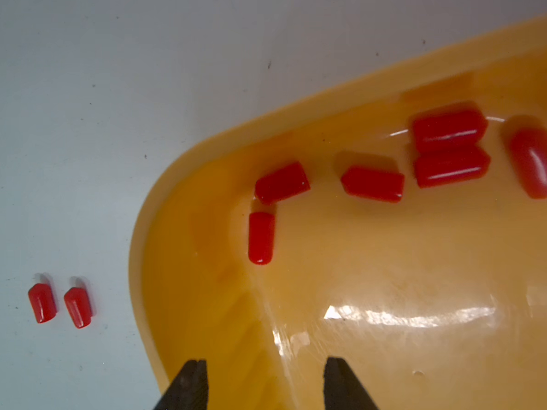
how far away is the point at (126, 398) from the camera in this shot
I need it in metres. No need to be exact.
0.21 m
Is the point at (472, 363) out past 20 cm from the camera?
No
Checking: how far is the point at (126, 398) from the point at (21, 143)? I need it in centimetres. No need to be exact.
17 cm
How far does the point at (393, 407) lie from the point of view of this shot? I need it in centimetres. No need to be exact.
16 cm
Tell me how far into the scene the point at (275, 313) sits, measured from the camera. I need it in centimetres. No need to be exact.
16 cm
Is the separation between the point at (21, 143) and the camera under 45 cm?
Yes
